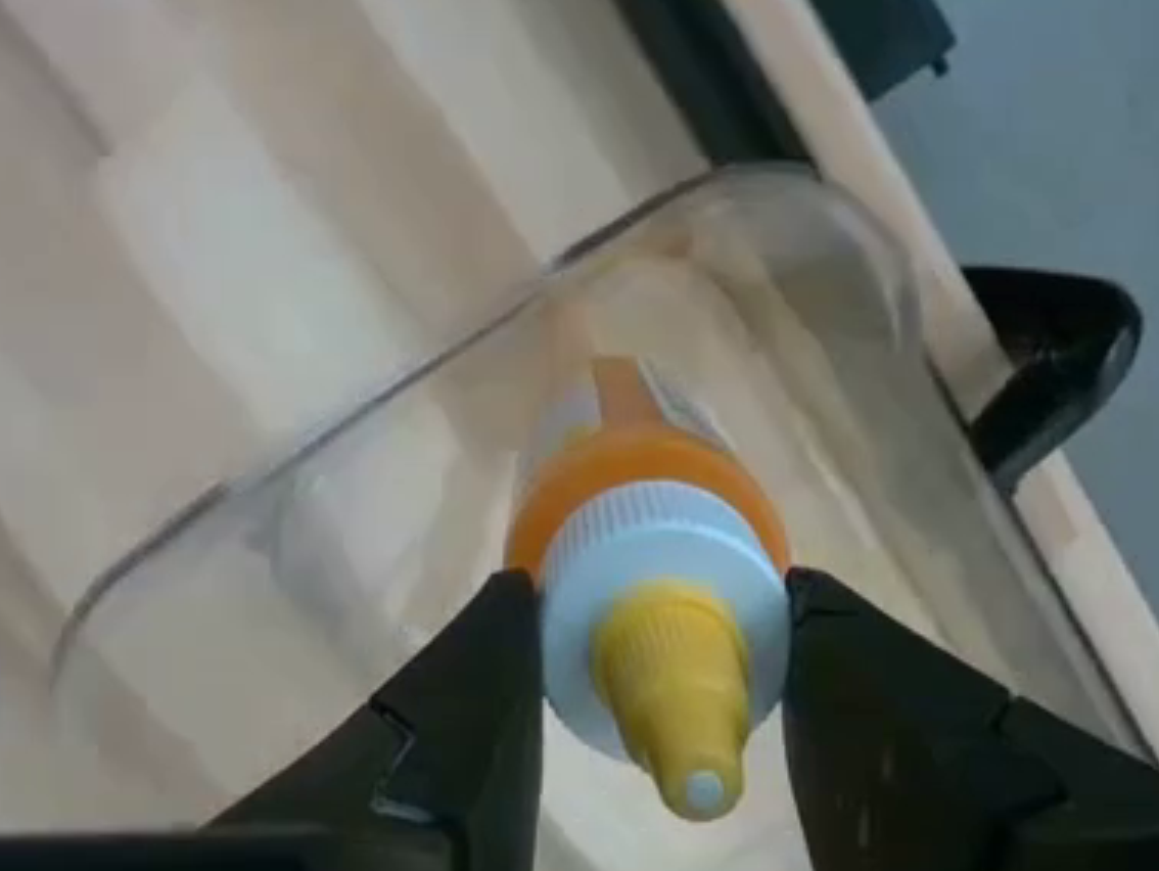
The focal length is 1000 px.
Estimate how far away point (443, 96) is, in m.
0.255
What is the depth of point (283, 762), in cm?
28.6
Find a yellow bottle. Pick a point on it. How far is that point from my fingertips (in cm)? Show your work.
Where the fingertips would meet: at (678, 630), depth ≈ 10.9 cm
Yellow bottle: at (645, 535), depth ≈ 9.7 cm
Forward = object depth − fingertip depth = 9.7 − 10.9 = -1.2 cm
Right of the fingertips ≈ -0.4 cm
Down from the fingertips ≈ -1.1 cm
Distance = √(forward² + right² + down²) = √((-1.2)² + (-0.4)² + (-1.1)²) = 1.7 cm
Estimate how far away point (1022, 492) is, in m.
0.291
